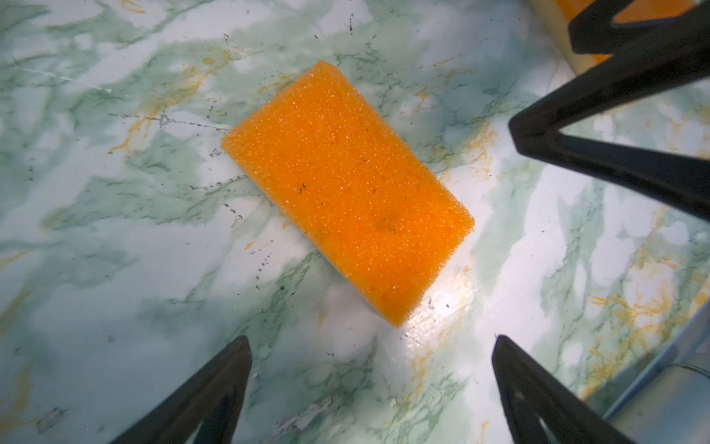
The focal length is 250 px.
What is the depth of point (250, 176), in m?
0.113
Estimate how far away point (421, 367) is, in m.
0.135
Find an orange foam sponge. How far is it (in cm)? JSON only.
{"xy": [316, 147], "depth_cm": 12.1}
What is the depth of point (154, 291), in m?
0.113
